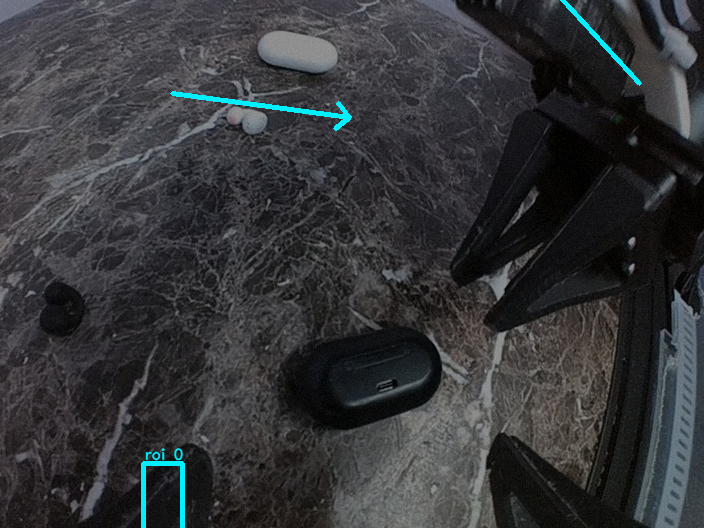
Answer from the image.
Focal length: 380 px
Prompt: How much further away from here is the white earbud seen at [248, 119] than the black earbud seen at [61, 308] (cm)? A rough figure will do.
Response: about 8 centimetres

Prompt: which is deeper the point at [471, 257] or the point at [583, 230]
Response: the point at [471, 257]

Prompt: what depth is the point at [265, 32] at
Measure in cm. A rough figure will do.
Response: about 31 centimetres

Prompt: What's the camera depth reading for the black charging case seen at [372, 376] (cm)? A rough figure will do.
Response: about 15 centimetres

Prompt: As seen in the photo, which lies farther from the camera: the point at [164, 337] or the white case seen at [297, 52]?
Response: the white case seen at [297, 52]

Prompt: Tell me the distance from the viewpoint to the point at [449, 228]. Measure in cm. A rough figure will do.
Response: about 24 centimetres

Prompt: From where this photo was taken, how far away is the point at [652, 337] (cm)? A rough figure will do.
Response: about 24 centimetres

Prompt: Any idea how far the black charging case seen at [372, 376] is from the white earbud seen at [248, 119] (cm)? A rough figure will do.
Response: about 17 centimetres

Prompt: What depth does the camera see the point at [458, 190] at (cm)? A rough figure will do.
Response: about 26 centimetres

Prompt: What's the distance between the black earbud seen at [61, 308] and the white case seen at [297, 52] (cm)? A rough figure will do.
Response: about 25 centimetres

